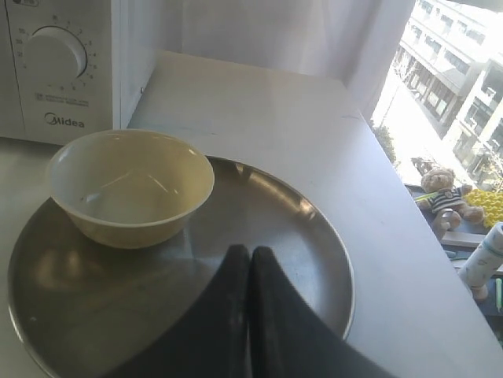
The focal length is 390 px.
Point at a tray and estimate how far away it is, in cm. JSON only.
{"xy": [299, 235], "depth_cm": 36.2}
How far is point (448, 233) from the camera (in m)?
1.43
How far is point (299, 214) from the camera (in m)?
0.38
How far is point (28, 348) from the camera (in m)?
0.23
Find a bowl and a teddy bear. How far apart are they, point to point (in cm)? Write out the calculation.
Bowl: pixel (129, 184), depth ≈ 37.5 cm
Teddy bear: pixel (445, 198), depth ≈ 152.0 cm
Offset in the image plane ≈ 87.9 cm
Depth offset = 152.0 - 37.5 = 114.5 cm
Total distance = √(offset in the image plane² + depth offset²) = √(87.9² + 114.5²) = 144.3 cm
